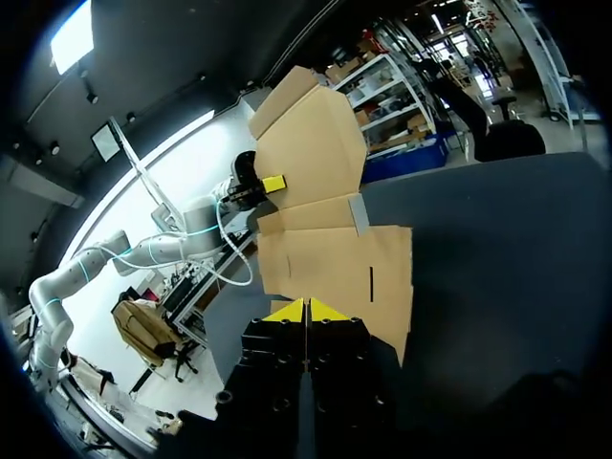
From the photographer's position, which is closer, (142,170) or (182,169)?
(142,170)

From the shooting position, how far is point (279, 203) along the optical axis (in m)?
0.358

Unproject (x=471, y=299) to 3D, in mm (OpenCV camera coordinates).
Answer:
(202, 86, 176)

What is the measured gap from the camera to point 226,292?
0.728m

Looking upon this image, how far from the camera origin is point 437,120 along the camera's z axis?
184.2 cm

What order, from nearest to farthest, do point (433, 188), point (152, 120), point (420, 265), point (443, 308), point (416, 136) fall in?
point (443, 308), point (420, 265), point (433, 188), point (416, 136), point (152, 120)

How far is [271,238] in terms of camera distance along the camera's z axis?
15.39 inches

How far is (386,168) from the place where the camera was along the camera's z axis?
237.3 centimetres

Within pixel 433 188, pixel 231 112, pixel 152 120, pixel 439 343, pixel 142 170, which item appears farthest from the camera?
pixel 231 112

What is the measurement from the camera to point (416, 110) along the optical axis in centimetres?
196.6

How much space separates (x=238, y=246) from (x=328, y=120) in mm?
1408

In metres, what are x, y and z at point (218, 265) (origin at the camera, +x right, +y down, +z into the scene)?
(-0.666, 0.264, 1.379)

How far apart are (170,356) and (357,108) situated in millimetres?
3963

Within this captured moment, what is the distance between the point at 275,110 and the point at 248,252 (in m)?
1.477

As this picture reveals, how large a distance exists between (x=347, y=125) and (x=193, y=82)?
4.049 meters

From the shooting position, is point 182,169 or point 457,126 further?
point 182,169

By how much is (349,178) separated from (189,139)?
3787mm

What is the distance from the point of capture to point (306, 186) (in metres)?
0.284

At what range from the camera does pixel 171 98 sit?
242.0 centimetres

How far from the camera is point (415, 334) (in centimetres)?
20.0

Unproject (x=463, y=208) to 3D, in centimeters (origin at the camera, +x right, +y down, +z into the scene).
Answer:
(28.8, -3.9, 29.2)

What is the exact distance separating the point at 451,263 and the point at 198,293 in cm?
149.0

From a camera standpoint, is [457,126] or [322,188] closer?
[322,188]
